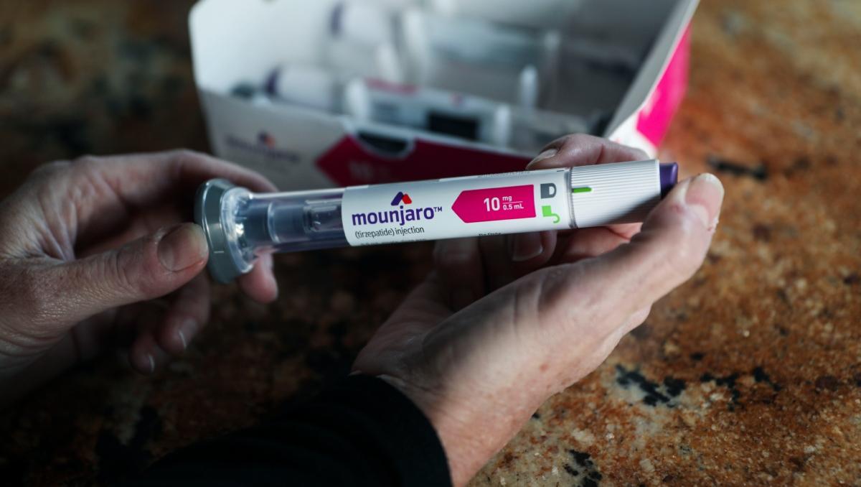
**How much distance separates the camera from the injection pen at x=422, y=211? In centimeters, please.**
30.7

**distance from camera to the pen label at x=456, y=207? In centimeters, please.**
30.3

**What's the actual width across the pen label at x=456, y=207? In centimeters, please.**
1.8

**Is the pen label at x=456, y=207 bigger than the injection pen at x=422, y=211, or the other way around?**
injection pen

